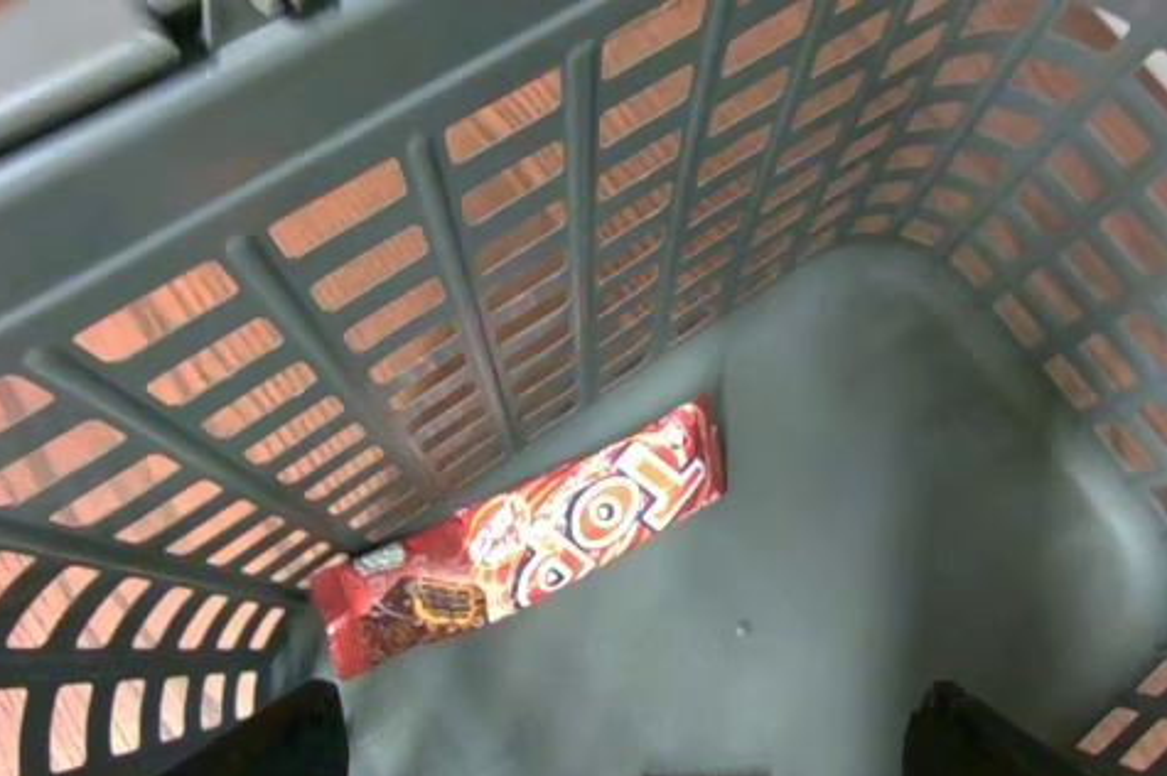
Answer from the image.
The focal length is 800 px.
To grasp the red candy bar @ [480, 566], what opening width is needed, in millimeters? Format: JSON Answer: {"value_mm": 45}
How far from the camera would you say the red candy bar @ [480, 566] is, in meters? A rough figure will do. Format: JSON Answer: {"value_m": 0.32}
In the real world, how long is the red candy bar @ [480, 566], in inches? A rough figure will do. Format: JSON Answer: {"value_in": 7}
